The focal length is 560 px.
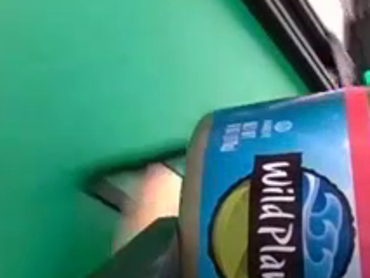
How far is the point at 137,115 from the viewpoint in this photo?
0.32 m

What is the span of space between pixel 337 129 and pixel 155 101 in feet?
0.81

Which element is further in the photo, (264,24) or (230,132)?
(264,24)

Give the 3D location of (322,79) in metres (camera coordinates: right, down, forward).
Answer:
(0.133, -0.057, 0.536)

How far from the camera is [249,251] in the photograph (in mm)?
92

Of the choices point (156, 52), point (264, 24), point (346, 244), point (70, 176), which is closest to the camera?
point (346, 244)

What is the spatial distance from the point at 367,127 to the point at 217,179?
0.091ft

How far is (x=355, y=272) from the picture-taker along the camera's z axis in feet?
0.28

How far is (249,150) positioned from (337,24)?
579mm

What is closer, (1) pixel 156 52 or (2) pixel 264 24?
(1) pixel 156 52

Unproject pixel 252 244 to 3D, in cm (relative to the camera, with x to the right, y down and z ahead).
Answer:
(1.1, 1.7, 9.3)

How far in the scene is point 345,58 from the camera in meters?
0.60

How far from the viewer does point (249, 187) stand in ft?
0.32

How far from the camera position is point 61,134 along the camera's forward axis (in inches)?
10.84

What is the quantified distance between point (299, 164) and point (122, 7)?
258 millimetres

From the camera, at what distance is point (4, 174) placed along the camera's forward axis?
24.4 cm

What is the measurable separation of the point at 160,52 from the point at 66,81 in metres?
0.09

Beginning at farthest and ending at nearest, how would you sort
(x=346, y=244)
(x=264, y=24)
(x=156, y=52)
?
(x=264, y=24)
(x=156, y=52)
(x=346, y=244)

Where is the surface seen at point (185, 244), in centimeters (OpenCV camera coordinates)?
(0.0, 1.8, 9.8)

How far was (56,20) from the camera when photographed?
0.29 metres

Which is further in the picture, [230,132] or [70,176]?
[70,176]

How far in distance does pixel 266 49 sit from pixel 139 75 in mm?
183

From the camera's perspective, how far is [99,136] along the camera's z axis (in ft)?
0.97
